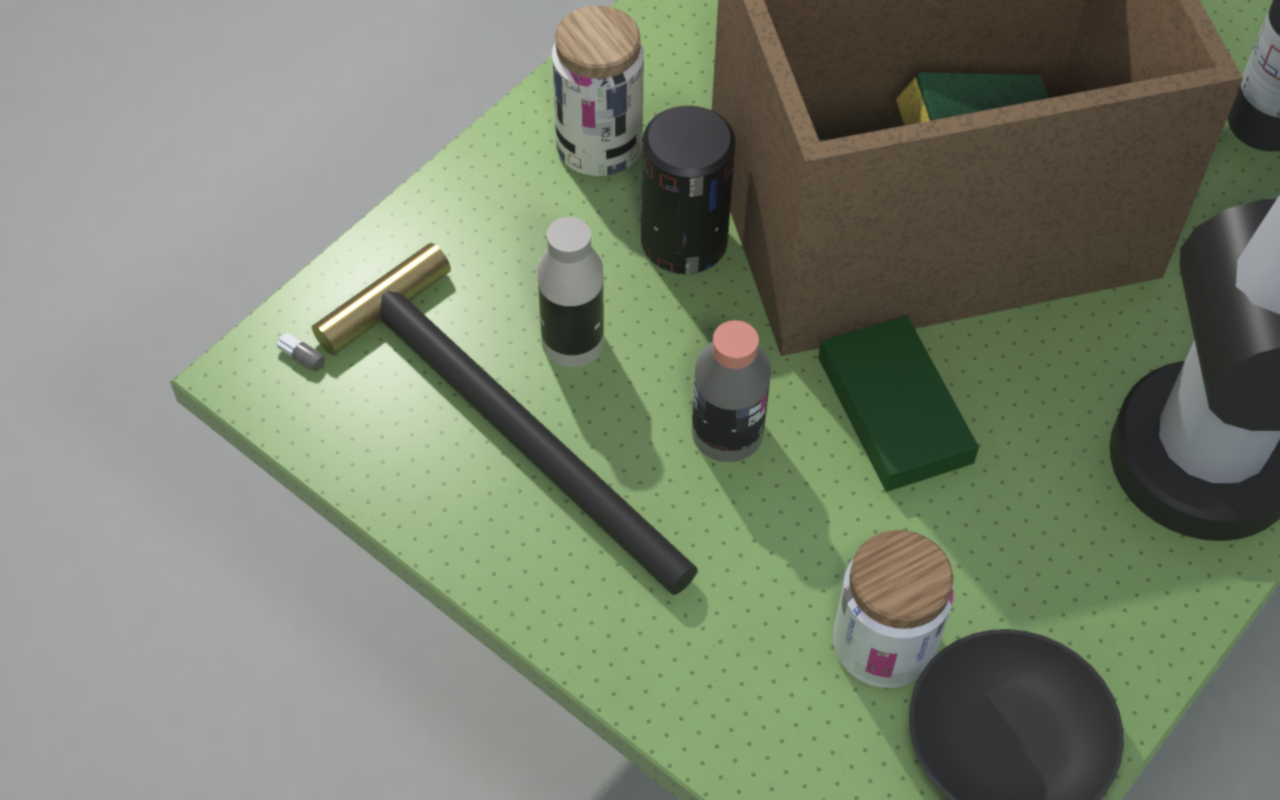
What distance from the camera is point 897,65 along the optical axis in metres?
1.451

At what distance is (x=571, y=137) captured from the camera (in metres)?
1.452

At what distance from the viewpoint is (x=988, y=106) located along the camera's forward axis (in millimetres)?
1380

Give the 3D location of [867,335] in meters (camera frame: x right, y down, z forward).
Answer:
(0.164, -0.047, 1.378)

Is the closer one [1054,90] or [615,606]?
[615,606]

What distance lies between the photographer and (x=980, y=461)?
135.0cm

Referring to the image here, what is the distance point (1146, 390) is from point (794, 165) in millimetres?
310

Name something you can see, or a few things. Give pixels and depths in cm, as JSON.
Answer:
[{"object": "jar", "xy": [598, 90], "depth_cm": 139.8}, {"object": "can", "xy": [686, 188], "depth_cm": 134.6}]

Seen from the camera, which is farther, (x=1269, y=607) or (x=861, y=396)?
(x=1269, y=607)

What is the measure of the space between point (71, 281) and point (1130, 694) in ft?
4.562

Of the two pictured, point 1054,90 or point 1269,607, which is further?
point 1269,607

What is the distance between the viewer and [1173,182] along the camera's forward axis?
133.5cm

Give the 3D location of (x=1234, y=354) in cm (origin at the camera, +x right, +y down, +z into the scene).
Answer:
(35.9, -2.7, 115.3)

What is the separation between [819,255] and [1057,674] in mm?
320

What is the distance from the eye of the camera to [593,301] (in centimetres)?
133.3

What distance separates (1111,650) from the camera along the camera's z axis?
127.1 cm

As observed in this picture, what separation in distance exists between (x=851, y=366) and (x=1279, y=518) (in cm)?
31.2

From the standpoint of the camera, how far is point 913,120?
1.376 meters
